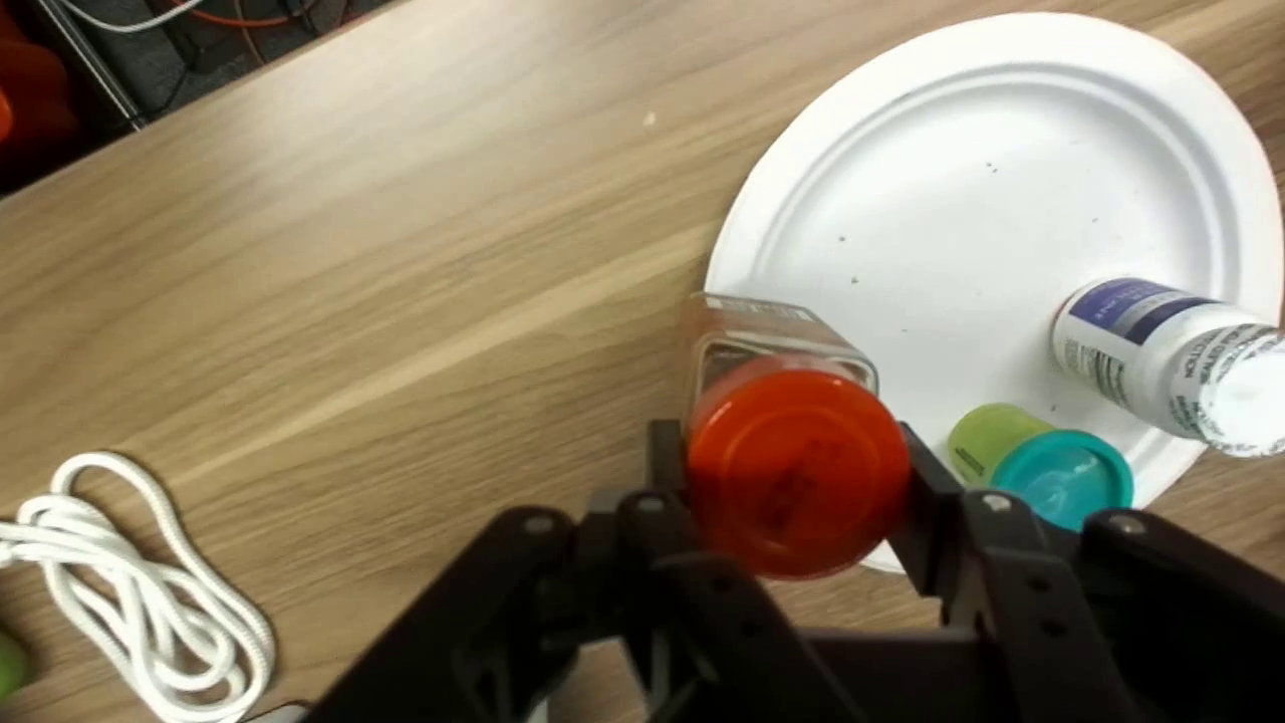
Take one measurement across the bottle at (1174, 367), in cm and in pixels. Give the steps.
True size ≈ 4.5 cm
Endpoints: (1155, 426), (1198, 297)
Size in pixels = √((1198 - 1155)² + (426 - 297)²) = 136 px
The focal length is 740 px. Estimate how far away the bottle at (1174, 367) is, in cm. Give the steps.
Distance = focal length · true size / size in pixels = 740 · 4.5 / 136 = 24.5 cm
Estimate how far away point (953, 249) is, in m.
0.291
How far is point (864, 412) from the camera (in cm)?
14.0
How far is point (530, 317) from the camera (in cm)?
30.1
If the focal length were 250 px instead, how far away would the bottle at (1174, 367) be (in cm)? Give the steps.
Distance = focal length · true size / size in pixels = 250 · 4.5 / 136 = 8.3 cm
